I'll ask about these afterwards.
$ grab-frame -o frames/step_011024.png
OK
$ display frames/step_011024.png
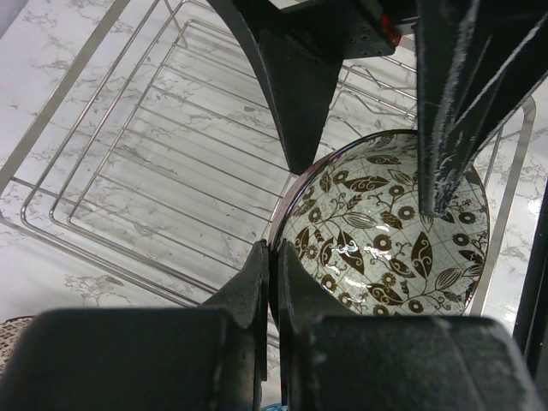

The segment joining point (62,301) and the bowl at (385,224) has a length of 13.5 inches.
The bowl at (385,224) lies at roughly 7.6 inches from the camera.
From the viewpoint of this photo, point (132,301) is 14.0 inches away.
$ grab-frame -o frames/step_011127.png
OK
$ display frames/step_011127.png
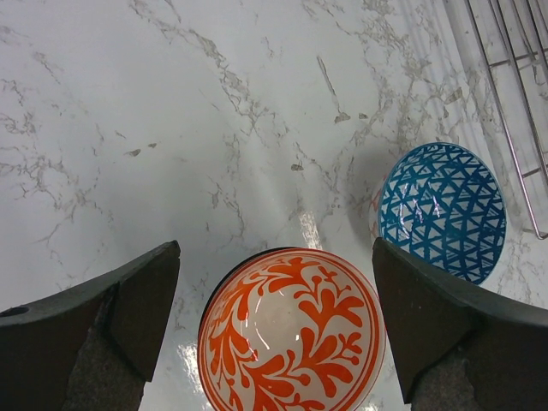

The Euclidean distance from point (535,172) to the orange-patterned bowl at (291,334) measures 12.4 inches.
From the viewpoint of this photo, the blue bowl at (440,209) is 11.8 inches away.
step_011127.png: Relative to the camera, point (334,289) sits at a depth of 9.1 inches.
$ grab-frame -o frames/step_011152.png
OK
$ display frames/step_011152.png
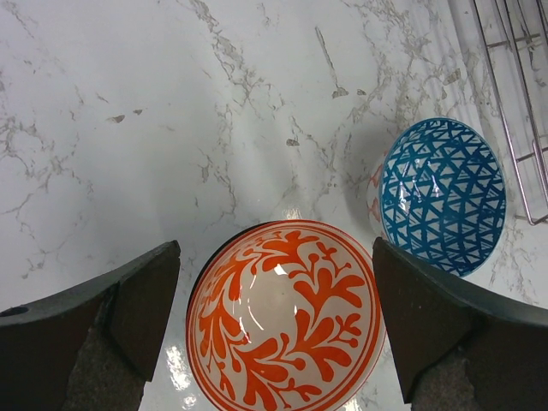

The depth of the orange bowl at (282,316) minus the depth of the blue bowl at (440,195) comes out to -2.5 inches.
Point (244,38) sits 10.1 inches from the camera.
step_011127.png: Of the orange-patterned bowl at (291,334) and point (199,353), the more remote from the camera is the orange-patterned bowl at (291,334).
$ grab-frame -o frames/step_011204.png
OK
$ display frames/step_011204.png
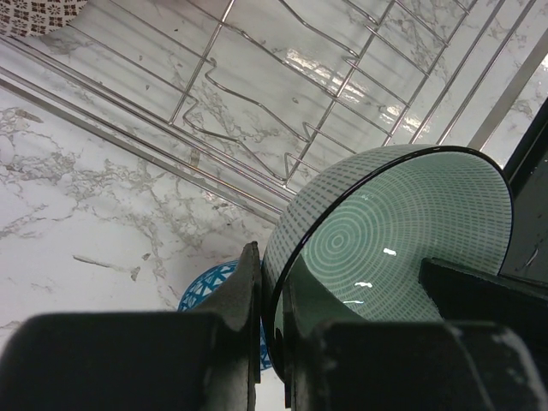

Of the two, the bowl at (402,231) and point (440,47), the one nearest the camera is the bowl at (402,231).
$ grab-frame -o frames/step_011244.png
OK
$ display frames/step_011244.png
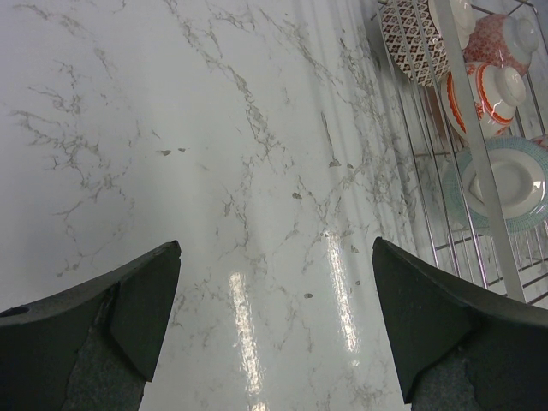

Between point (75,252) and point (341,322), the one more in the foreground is point (75,252).
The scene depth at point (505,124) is 16.3 inches.
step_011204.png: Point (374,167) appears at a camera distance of 4.0 inches.
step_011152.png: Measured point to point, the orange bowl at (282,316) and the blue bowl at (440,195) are 6.8 inches apart.
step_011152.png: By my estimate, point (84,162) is 8.6 inches from the camera.
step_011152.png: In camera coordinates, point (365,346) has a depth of 8.0 inches.
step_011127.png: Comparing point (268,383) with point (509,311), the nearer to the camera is point (509,311).
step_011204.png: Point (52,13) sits 8.8 inches from the camera.
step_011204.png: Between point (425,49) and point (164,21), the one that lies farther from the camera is point (425,49).
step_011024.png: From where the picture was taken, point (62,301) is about 13.8 inches away.
